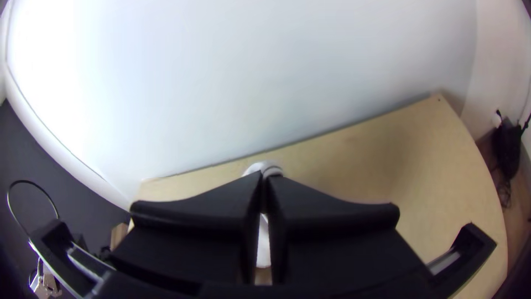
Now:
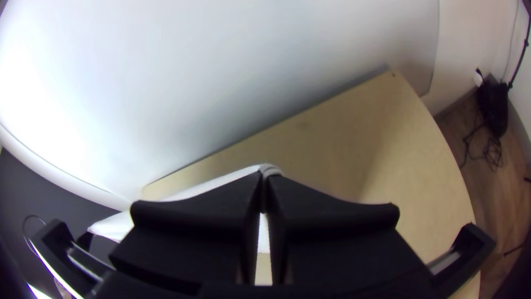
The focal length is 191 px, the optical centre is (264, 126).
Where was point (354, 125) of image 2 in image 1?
[404, 143]
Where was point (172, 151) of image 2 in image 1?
[189, 146]
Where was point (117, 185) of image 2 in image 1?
[113, 174]
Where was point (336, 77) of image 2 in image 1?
[385, 95]
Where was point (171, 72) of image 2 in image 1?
[222, 45]
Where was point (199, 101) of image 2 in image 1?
[243, 90]
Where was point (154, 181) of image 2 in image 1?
[156, 179]
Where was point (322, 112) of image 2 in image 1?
[370, 128]
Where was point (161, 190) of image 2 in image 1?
[162, 189]
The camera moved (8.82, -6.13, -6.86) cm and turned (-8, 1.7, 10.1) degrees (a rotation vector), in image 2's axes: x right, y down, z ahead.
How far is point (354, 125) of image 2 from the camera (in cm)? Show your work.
Match in image 1: (404, 143)
Lens distortion: too large to triangulate
Estimated depth ≈ 42.1 cm
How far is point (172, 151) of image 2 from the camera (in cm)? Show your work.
Match in image 1: (189, 146)
Lens distortion: too large to triangulate
Estimated depth ≈ 61.5 cm
